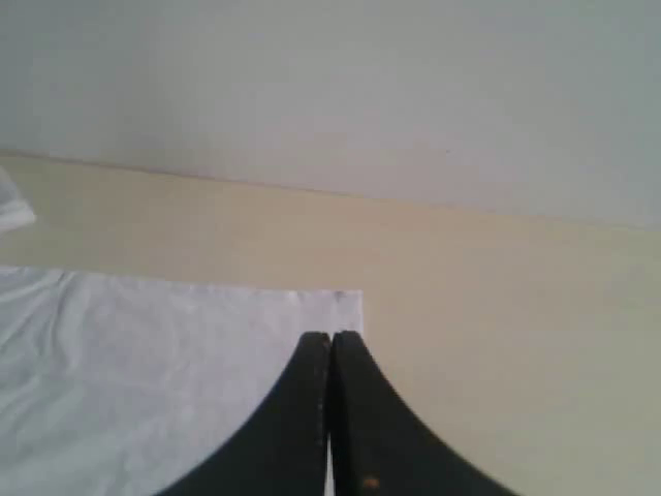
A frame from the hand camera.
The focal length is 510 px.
Input: Which is further off, pixel (328, 278) or pixel (247, 365)?
Output: pixel (328, 278)
Input: If I'm looking through this camera, how far away is pixel (485, 437)?
Output: approx. 414 mm
Input: I need to know: is pixel (644, 227) over 1000 mm from the camera?
Output: no
Input: What distance is pixel (458, 436) from the camera at?
Output: approx. 412 mm
Input: What is the distance between the camera and pixel (533, 373)?
Output: approx. 459 mm
Input: For this image, determine the depth of pixel (339, 84).
Output: approx. 481 mm
